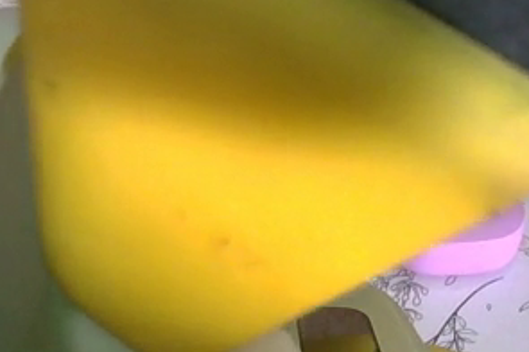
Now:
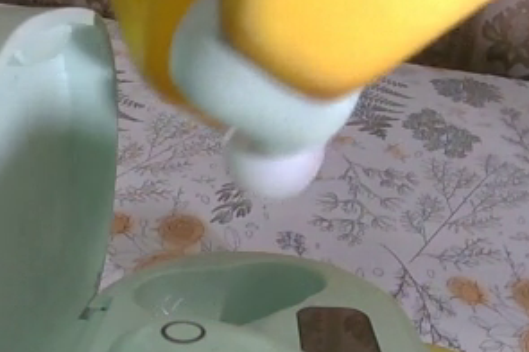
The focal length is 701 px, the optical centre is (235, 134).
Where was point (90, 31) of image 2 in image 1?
moved
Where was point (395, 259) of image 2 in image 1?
out of view
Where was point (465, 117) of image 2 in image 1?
out of view
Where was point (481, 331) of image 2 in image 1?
out of view
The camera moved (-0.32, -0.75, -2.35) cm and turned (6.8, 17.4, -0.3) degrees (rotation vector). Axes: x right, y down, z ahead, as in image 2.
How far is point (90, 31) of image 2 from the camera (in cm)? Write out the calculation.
Match in image 1: it moved, so can't triangulate
Estimated depth ~ 8.0 cm
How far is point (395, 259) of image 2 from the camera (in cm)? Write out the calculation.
Match in image 1: out of view, so can't triangulate
Estimated depth ~ 40.3 cm
